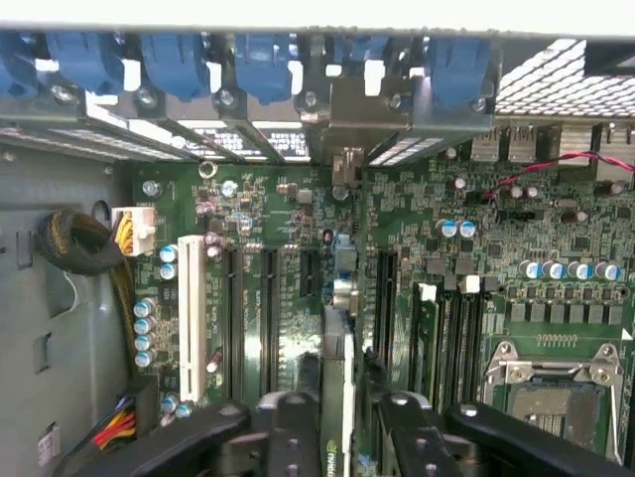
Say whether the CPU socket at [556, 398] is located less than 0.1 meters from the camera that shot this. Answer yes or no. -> no
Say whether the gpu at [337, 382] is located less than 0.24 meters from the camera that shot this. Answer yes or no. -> yes
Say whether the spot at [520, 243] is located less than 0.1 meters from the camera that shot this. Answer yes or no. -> no
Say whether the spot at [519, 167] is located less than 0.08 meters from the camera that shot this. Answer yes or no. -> no
